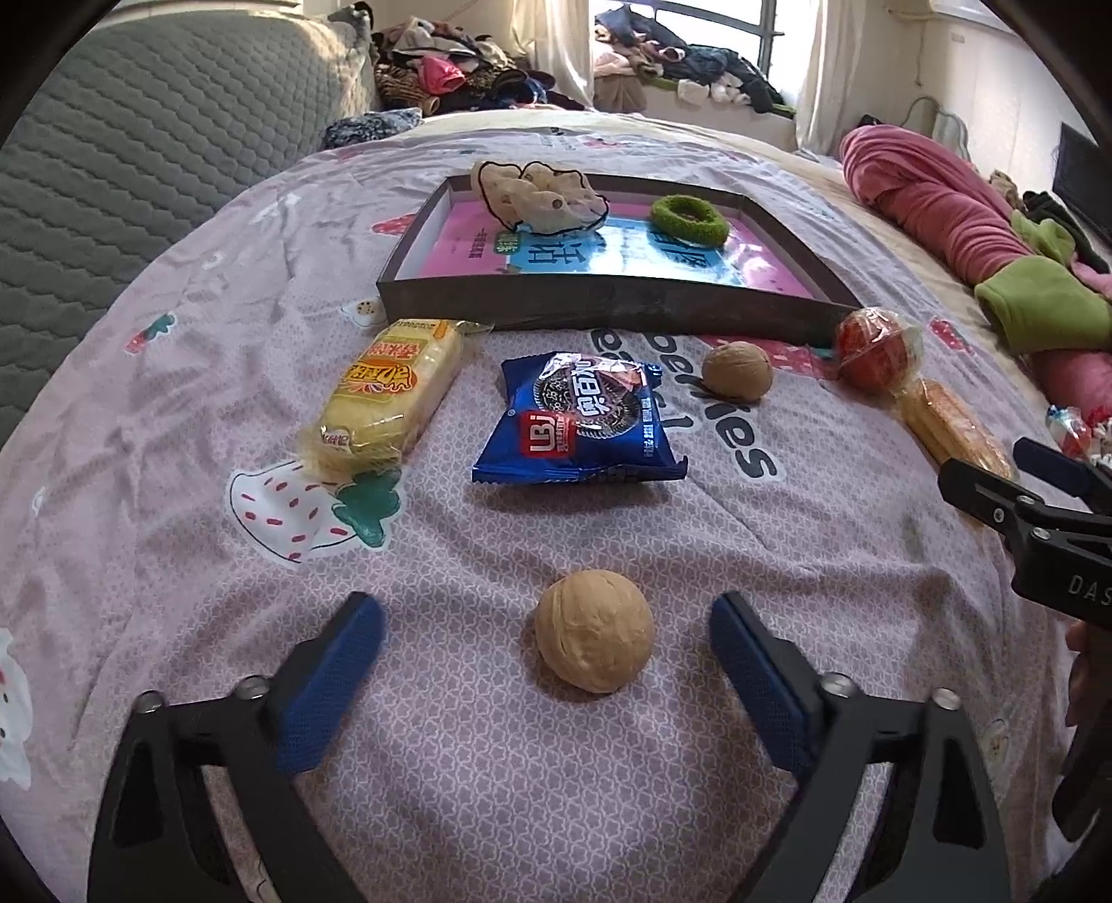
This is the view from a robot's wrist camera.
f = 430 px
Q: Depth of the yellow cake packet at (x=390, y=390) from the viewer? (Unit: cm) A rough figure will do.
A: around 15 centimetres
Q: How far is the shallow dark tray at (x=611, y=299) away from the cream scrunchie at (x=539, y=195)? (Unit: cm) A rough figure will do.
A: around 13 centimetres
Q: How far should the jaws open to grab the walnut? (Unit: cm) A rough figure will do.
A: around 3 centimetres
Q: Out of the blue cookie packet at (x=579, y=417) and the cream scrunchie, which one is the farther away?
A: the cream scrunchie
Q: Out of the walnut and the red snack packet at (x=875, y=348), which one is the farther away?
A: the red snack packet
